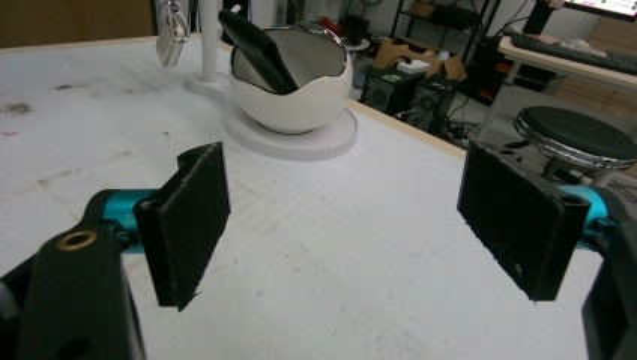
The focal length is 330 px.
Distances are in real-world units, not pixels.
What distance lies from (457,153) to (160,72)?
443mm

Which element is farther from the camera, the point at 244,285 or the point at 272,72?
the point at 272,72

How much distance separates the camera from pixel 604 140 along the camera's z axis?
0.90 metres

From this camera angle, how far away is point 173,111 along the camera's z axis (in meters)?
0.40

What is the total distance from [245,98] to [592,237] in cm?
30.8

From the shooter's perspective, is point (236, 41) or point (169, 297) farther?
point (236, 41)

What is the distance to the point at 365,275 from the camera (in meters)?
0.24

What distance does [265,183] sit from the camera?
31.3 cm

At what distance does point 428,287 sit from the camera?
0.24 meters

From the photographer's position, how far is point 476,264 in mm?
271

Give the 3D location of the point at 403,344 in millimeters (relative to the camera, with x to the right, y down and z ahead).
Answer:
(54, 104, 205)

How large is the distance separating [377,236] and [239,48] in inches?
8.79

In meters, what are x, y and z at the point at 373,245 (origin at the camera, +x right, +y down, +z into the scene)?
(0.046, 0.055, 0.271)

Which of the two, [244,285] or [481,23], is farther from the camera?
[481,23]

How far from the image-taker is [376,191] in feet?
1.09

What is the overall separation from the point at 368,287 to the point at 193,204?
0.18 meters

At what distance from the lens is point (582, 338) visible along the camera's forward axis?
229mm
